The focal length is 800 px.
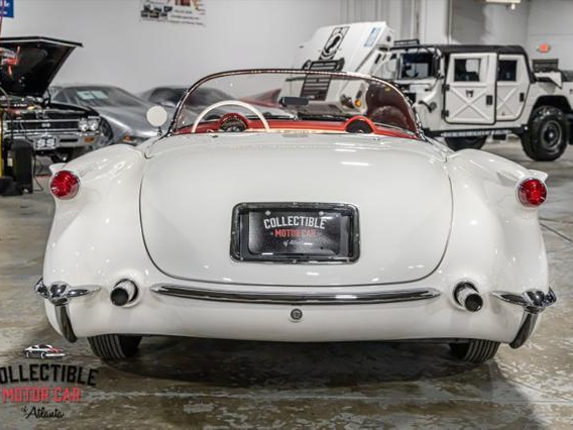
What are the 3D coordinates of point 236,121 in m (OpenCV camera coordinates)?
(-0.24, -0.45, 3.84)

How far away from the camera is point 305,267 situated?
2.52 metres

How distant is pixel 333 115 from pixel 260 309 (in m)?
2.02

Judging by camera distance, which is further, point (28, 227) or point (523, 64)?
point (523, 64)

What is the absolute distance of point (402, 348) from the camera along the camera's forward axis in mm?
3321

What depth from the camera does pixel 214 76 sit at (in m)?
4.07

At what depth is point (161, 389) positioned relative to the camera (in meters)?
2.84

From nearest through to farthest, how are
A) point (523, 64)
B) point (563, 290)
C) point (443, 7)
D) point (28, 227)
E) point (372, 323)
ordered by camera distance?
point (372, 323)
point (563, 290)
point (28, 227)
point (523, 64)
point (443, 7)

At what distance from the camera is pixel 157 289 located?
253 cm

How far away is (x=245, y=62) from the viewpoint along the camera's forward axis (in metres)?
17.7

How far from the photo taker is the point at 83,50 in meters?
15.1

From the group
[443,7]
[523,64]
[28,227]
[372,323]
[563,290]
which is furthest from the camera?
[443,7]

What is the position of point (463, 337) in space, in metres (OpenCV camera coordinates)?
(0.58, 0.40, 2.61)

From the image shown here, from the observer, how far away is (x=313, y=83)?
7.99 m

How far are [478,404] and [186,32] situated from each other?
584 inches

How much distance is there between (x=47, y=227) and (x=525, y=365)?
14.2 ft

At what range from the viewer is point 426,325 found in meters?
2.55

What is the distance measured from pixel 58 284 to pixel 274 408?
0.82 m

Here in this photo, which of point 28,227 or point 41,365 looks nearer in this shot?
point 41,365

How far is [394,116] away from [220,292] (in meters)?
2.16

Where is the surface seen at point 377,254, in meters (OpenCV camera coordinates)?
(0.29, 0.13, 2.55)

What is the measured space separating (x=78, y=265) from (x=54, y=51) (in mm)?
7073

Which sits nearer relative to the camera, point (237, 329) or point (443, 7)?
point (237, 329)
